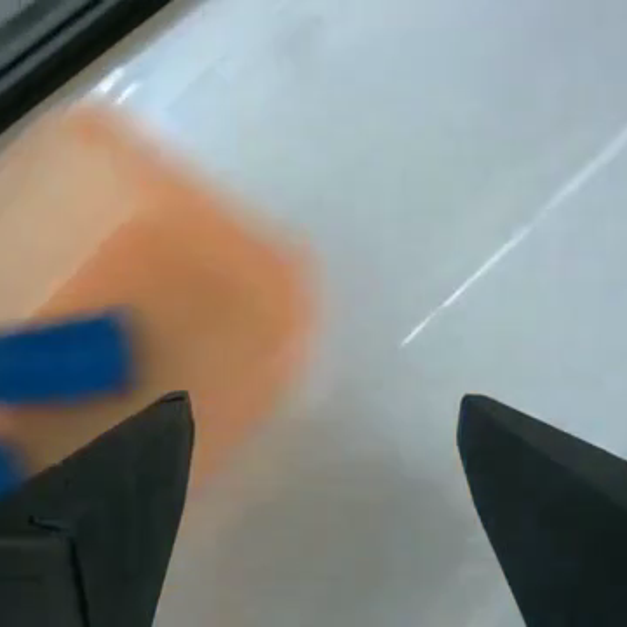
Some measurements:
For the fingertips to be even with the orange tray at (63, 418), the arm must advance 11.9 centimetres.
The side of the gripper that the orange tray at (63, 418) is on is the left.
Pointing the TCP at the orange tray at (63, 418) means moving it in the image down.
